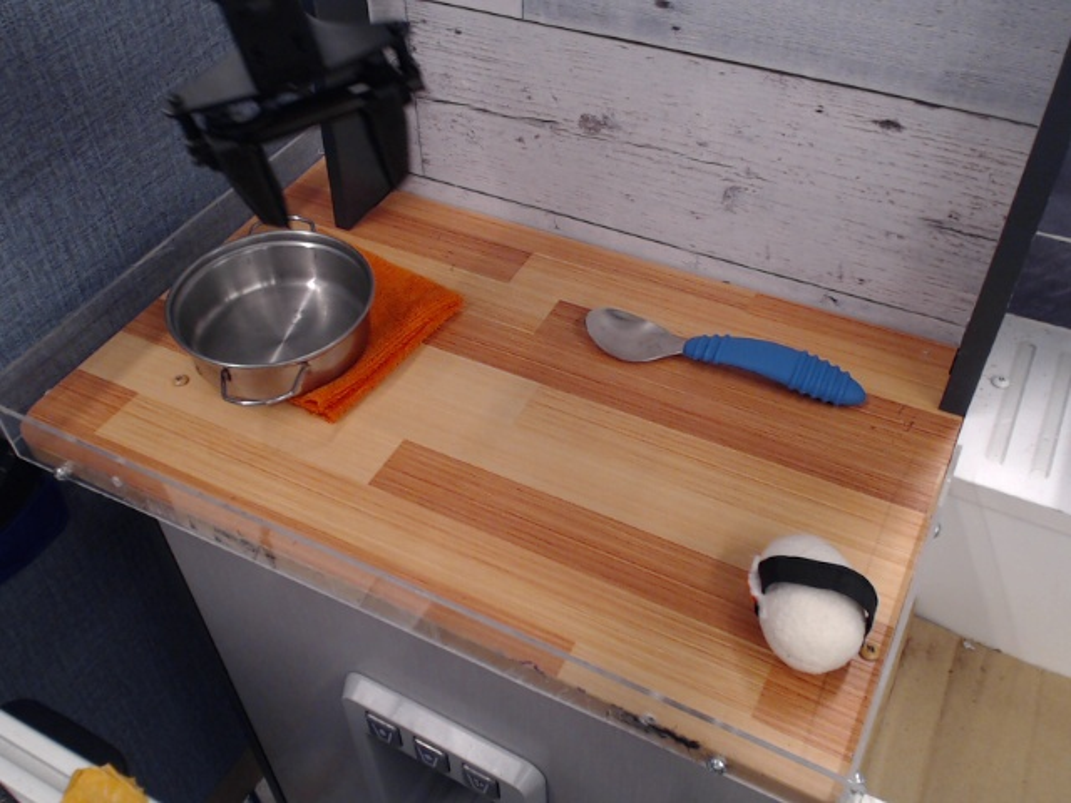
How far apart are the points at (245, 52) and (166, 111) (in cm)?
4.4
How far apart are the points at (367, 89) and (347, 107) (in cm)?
1.2
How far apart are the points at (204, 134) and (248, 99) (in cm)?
3.1
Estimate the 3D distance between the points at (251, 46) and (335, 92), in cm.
4.6
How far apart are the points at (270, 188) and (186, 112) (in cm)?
4.8
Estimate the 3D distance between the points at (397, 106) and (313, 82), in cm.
3.6
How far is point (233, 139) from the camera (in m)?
0.408
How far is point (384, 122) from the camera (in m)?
0.422
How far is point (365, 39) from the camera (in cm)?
40.8
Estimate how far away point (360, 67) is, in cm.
42.7
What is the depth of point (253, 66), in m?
0.387
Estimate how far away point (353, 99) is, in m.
0.420
